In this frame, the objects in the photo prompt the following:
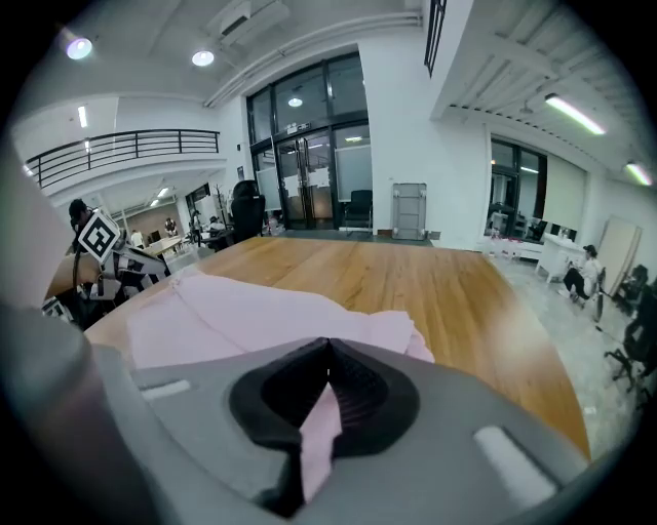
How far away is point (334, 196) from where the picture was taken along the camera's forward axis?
3601 mm

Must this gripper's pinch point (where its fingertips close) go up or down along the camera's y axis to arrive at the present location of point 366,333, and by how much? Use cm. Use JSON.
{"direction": "down", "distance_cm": 3.5}

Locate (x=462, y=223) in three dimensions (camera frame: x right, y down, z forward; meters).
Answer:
(2.649, -0.794, 2.490)

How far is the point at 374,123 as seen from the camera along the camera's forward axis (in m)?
2.374

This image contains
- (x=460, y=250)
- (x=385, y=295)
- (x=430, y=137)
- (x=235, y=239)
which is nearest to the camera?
(x=385, y=295)

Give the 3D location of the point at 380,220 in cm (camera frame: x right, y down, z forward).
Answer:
(107.3, -89.0, 315.5)

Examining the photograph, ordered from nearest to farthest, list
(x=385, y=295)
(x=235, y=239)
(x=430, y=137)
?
(x=385, y=295) < (x=235, y=239) < (x=430, y=137)

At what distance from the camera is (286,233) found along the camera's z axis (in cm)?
416.1

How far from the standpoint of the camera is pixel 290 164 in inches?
143.94

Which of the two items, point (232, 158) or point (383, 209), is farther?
point (232, 158)

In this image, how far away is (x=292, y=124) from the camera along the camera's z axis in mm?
3079

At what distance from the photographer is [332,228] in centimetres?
400.9

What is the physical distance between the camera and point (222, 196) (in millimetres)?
4058

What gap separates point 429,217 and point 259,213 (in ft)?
9.894

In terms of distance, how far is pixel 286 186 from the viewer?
396.0cm

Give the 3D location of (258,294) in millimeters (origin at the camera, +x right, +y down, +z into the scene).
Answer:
(-139, 62, 280)

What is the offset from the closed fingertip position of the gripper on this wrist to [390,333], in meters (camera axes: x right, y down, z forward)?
(0.081, 0.034, 0.066)

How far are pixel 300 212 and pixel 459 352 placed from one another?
4412 millimetres

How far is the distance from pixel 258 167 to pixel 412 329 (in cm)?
541.5

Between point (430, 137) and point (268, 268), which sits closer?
point (268, 268)

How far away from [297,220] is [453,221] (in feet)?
12.627

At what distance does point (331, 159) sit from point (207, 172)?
163.33 inches

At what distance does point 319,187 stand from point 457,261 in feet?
12.682

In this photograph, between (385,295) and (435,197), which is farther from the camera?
(435,197)

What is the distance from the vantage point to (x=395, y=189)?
2737mm

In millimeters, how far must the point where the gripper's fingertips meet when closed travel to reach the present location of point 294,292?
184

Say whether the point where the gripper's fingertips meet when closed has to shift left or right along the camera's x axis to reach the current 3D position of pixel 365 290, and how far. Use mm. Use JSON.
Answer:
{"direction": "right", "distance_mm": 75}
